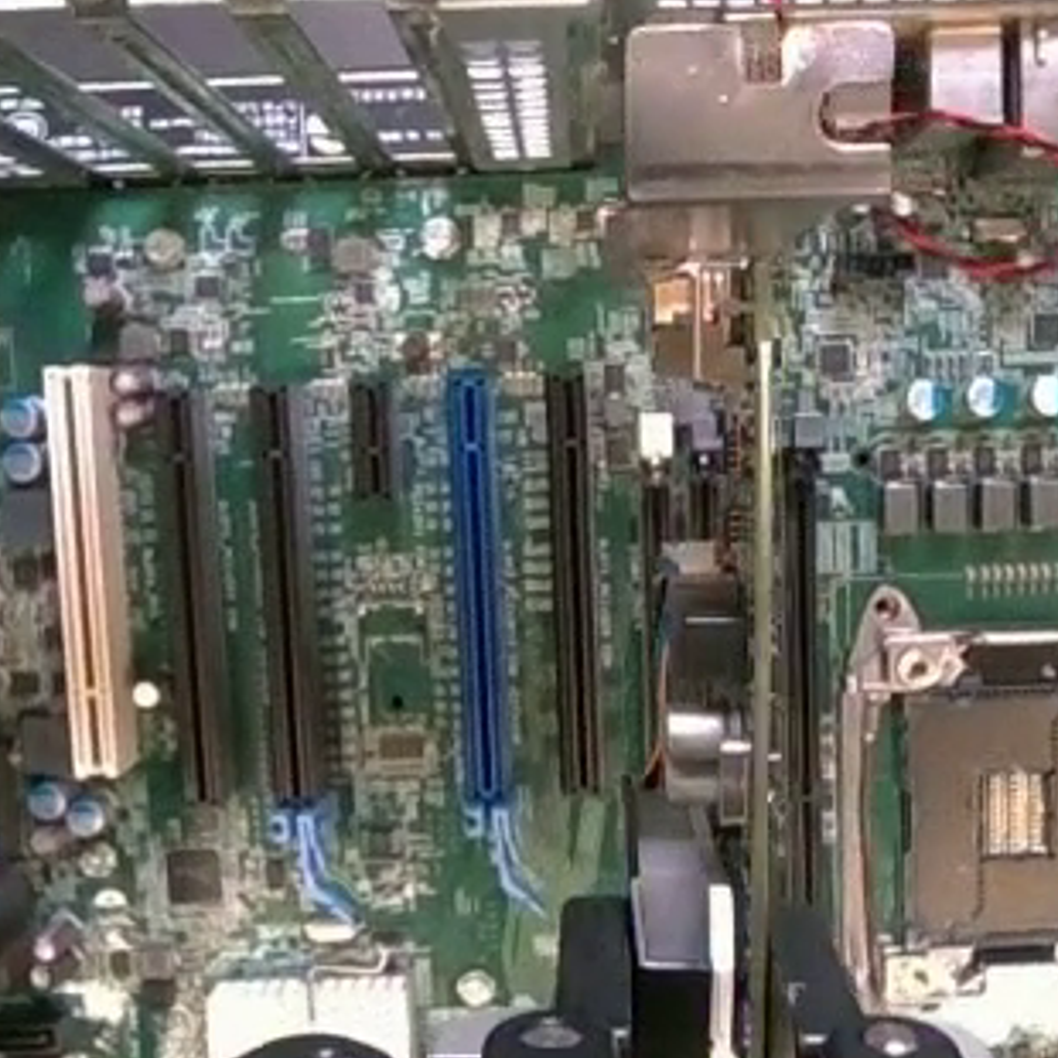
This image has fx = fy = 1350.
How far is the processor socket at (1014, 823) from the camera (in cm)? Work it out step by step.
Physical span ≈ 7.4 cm
Edge pixels: (1009, 629), (1018, 957)
Span in the image = √((1018 - 1009)² + (957 - 629)²) = 328 px
Depth = focal length · physical span / span in the image = 1350 · 7.4 / 328 = 30.5 cm
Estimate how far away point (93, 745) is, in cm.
28.1
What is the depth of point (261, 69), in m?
0.203
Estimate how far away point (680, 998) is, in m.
0.130
